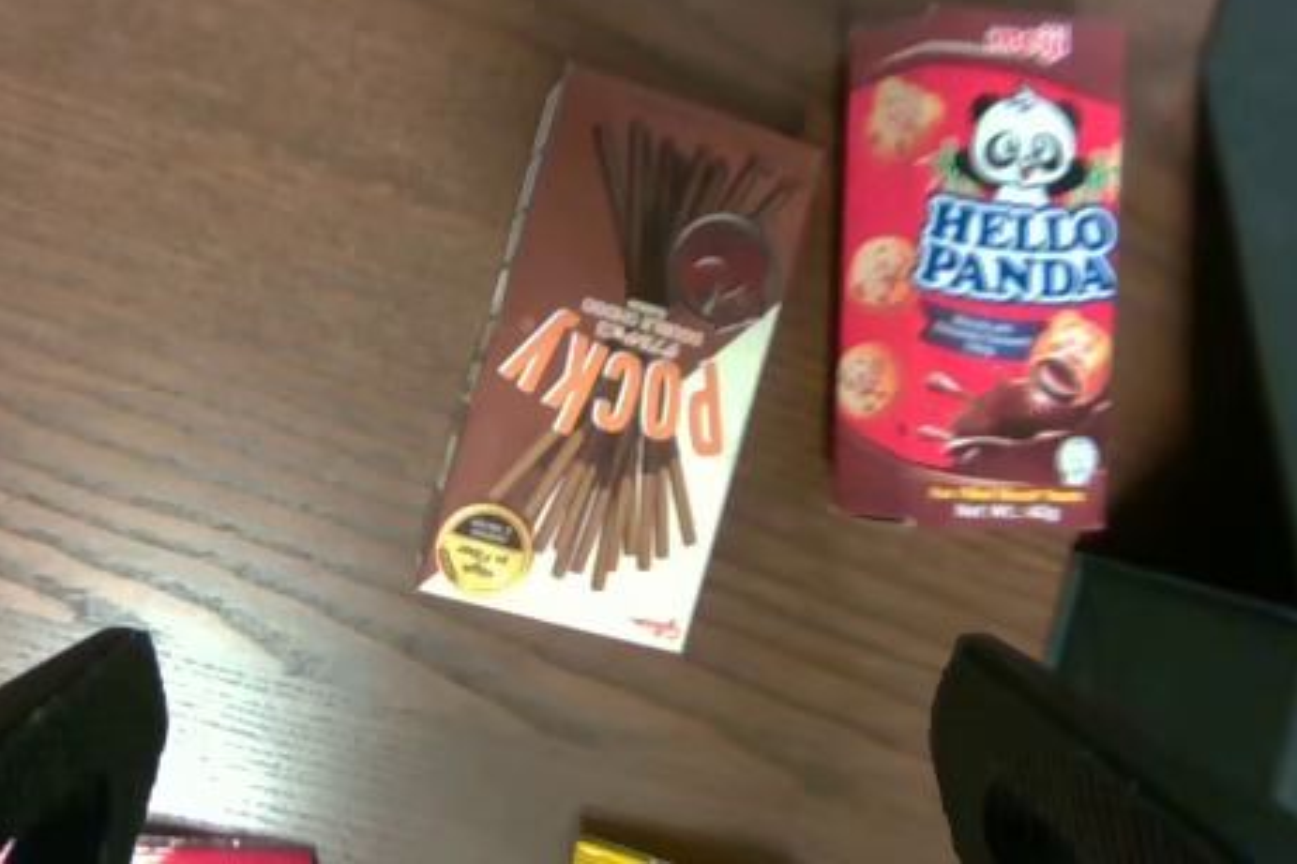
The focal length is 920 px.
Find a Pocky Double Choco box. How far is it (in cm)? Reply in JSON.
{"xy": [656, 226], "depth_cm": 25.2}
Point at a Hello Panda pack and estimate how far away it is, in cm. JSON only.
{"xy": [980, 212], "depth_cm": 24.7}
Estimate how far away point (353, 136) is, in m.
0.266
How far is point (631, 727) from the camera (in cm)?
27.7
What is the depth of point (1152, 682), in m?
0.261
